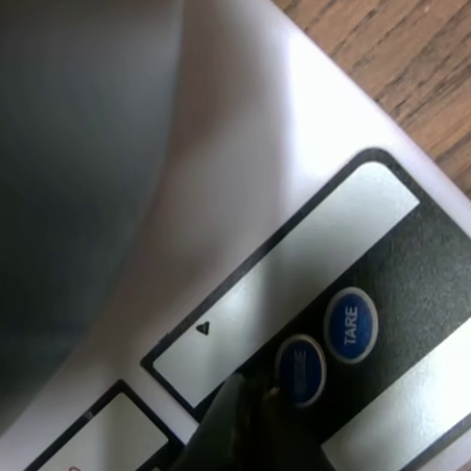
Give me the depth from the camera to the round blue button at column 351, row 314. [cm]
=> 9.4 cm
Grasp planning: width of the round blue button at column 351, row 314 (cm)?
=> 1.1 cm
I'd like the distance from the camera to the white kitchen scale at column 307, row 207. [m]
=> 0.094 m
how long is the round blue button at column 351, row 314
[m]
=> 0.016 m
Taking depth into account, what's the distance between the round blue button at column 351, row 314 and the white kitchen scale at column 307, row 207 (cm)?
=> 2.4 cm
